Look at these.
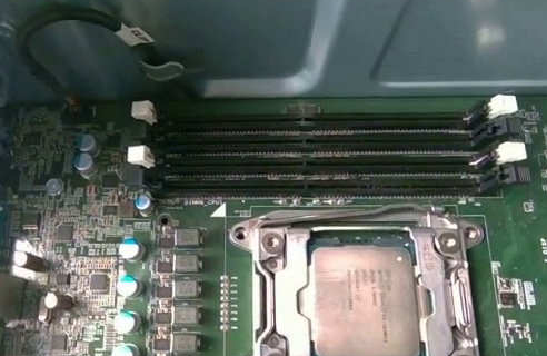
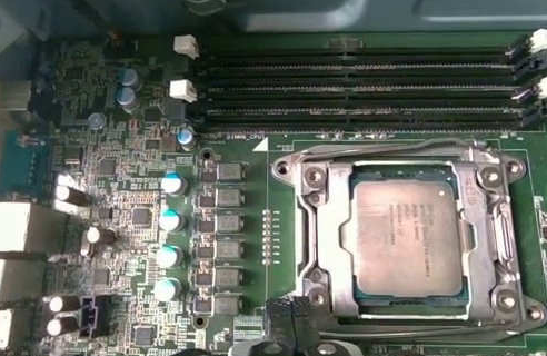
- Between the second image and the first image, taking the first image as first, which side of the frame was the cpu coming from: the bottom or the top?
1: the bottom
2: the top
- 1: the bottom
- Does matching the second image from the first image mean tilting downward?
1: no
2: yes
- 2: yes
